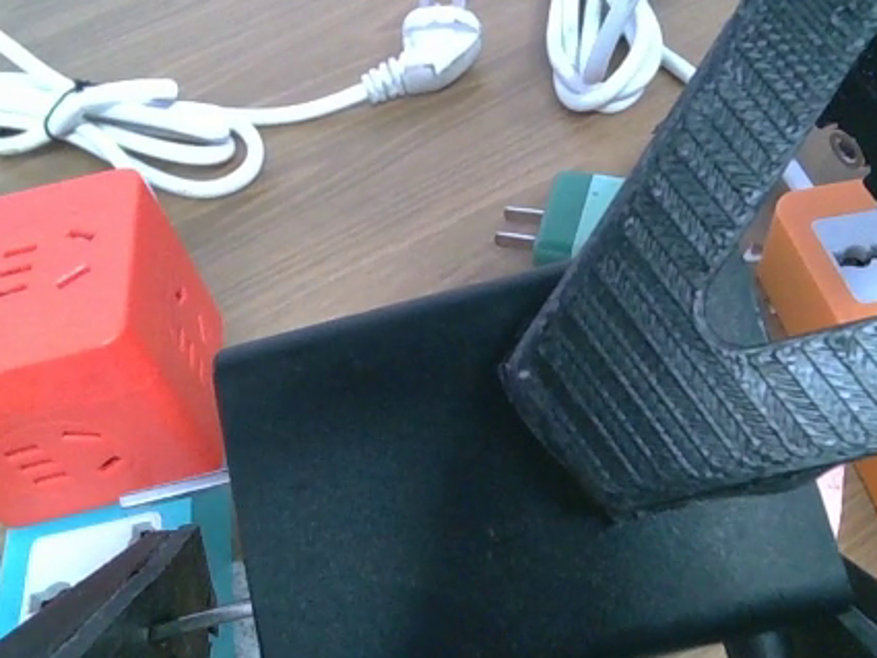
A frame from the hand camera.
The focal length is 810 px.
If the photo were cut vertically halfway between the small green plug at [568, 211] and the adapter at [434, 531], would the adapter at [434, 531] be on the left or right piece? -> Left
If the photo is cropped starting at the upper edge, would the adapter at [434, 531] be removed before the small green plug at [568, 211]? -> No
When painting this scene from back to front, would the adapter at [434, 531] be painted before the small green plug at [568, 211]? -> No
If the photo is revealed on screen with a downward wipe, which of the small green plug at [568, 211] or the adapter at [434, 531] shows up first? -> The small green plug
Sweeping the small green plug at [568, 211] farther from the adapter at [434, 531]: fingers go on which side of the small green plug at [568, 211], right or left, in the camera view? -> Left
